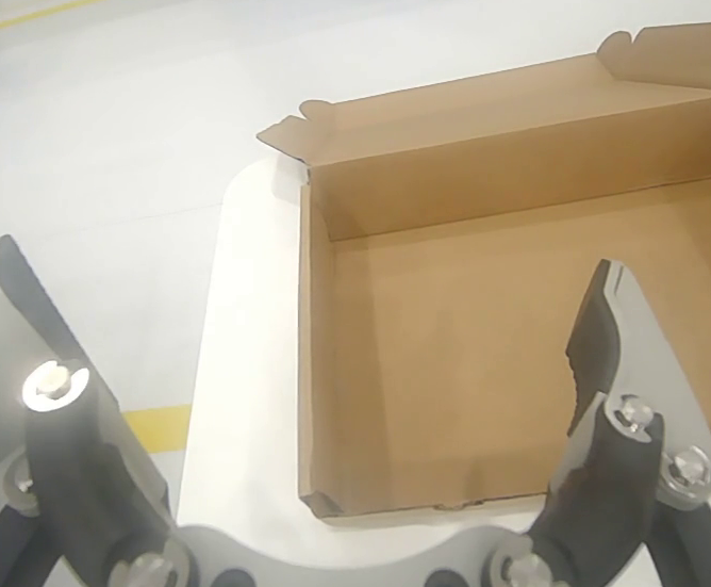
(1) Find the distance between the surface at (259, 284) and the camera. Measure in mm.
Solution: 404 mm, roughly.
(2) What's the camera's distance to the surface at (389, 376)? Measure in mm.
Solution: Depth: 340 mm.
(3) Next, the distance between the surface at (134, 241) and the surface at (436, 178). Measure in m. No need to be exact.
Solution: About 1.35 m, straight-line.
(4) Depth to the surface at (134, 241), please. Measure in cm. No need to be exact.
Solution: Approximately 151 cm.
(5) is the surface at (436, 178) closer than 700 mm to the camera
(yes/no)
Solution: yes
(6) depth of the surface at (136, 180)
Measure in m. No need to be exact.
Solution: The surface at (136, 180) sits about 1.67 m away.
